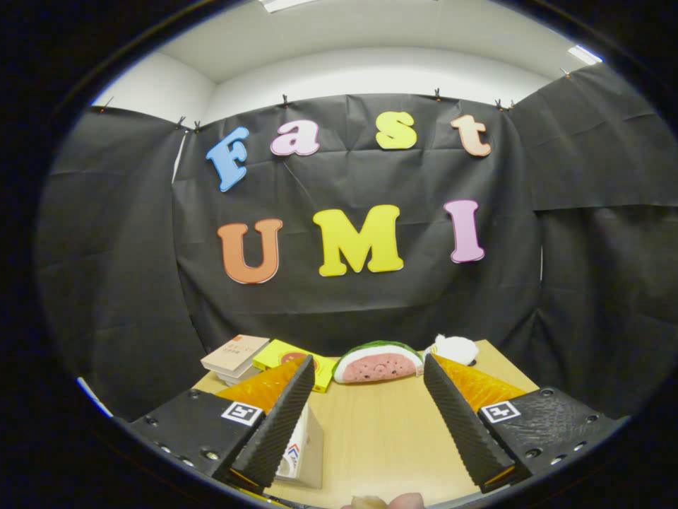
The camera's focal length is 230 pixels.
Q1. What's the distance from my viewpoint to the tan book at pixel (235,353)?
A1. 71.6cm.

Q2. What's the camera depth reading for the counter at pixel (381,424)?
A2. 42.4cm.

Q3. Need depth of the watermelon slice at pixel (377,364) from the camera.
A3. 63.0cm.

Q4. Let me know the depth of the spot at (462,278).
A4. 90.0cm.

